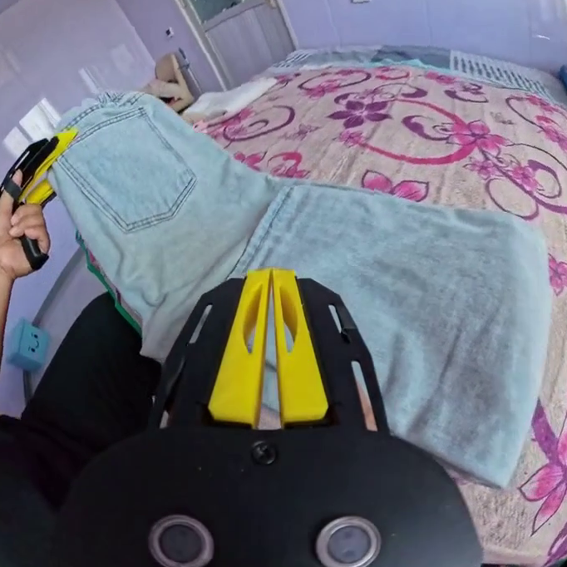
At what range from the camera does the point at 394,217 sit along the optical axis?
26.9 centimetres

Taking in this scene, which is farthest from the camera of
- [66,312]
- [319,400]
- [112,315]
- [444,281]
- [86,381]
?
[66,312]

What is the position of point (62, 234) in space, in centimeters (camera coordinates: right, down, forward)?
(-218.1, -46.8, 164.4)

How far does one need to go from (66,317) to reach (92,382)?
1950 mm

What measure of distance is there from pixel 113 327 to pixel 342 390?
439mm

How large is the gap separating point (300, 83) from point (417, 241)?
78.5 centimetres

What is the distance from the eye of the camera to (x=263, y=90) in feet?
2.281

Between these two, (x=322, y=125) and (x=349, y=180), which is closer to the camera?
(x=349, y=180)

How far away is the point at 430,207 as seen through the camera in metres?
0.262

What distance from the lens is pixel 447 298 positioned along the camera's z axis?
0.209 metres

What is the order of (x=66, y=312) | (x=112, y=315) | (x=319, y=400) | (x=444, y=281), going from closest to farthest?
(x=319, y=400)
(x=444, y=281)
(x=112, y=315)
(x=66, y=312)

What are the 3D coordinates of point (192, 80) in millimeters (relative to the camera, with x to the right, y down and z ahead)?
(-848, -1936, 1608)

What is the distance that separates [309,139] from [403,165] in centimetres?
21.6

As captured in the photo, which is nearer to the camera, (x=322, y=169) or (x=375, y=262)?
(x=375, y=262)

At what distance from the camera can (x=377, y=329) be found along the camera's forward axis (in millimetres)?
216

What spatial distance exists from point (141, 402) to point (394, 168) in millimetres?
535

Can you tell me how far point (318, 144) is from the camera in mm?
420

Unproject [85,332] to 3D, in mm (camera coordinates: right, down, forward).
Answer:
(-363, 94, 331)

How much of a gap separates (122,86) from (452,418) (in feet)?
9.959

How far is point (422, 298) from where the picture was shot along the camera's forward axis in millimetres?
218

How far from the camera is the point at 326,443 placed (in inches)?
1.90

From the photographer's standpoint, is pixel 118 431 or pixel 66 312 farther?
pixel 66 312

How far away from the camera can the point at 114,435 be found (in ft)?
0.760
